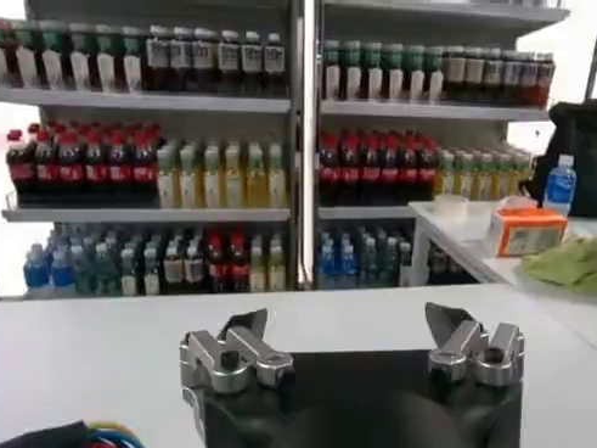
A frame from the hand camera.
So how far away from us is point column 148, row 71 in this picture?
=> 130.9 cm.
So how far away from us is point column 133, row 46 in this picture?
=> 127.8 cm.
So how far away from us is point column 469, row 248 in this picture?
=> 88.7 cm.
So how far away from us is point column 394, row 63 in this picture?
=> 133.5 cm.
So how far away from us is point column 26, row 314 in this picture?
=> 61.3 cm.
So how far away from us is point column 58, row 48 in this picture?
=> 126.8 cm.
